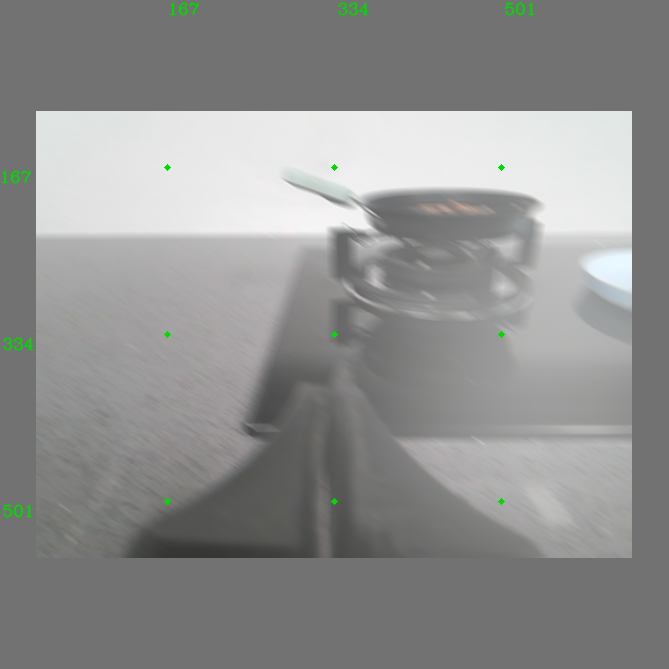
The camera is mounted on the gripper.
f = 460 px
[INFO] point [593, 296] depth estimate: 44 cm.
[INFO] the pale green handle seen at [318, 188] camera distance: 39 cm.
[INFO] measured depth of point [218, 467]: 23 cm.
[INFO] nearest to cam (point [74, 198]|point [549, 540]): Point [549, 540].
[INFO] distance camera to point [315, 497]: 8 cm.
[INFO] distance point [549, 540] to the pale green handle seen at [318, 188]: 30 cm.
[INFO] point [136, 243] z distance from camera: 67 cm.
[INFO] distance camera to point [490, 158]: 68 cm.
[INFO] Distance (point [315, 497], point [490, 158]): 69 cm.
